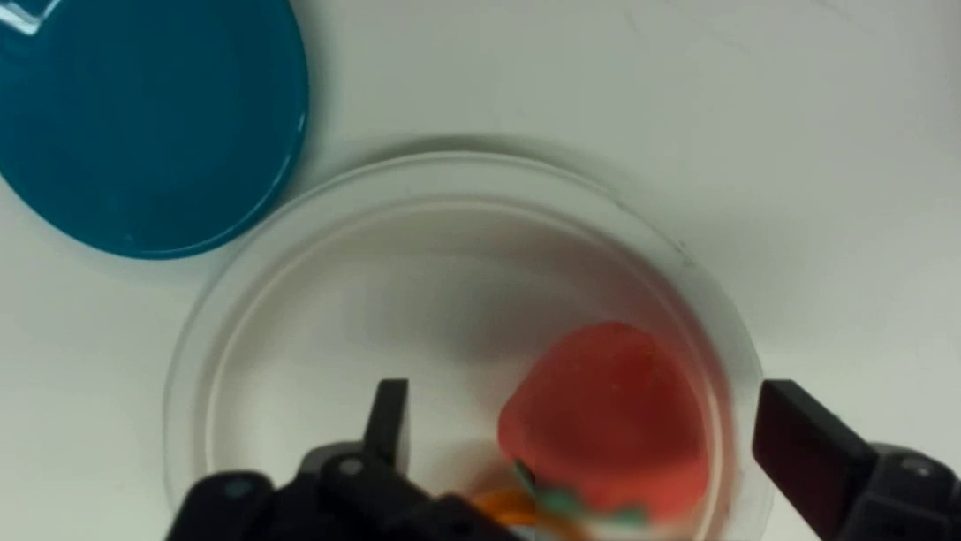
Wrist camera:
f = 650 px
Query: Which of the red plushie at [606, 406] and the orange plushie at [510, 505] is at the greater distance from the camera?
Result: the orange plushie
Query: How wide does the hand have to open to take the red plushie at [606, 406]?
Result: 5.6 cm
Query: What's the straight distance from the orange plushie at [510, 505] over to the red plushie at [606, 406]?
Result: 5.1 cm
